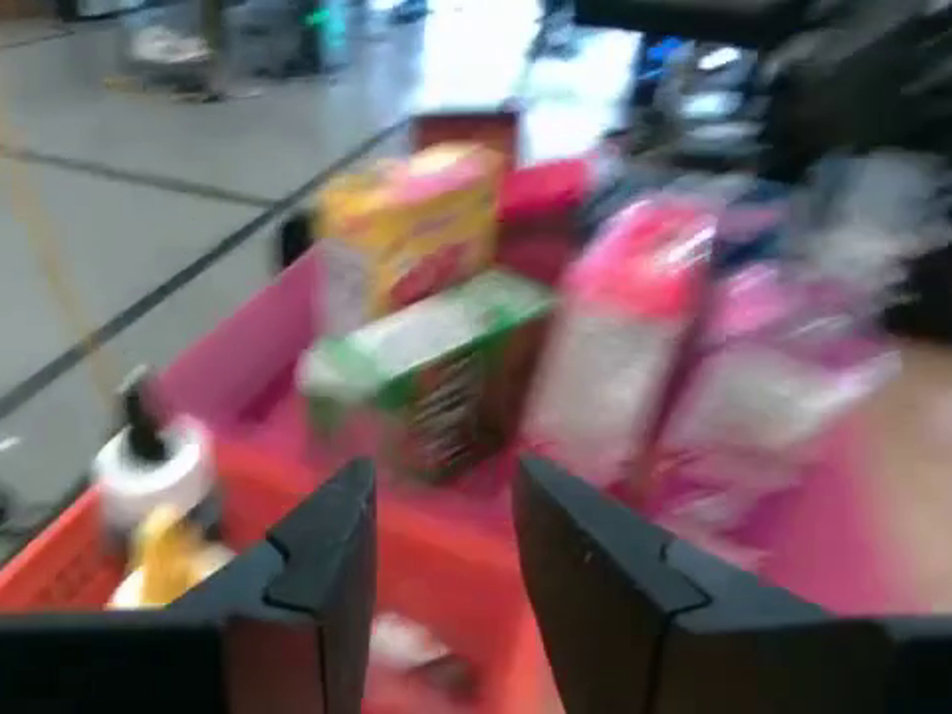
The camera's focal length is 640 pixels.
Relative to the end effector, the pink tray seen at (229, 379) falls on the left.
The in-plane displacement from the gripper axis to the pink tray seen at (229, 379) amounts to 7.9 cm left and 4.9 cm down.
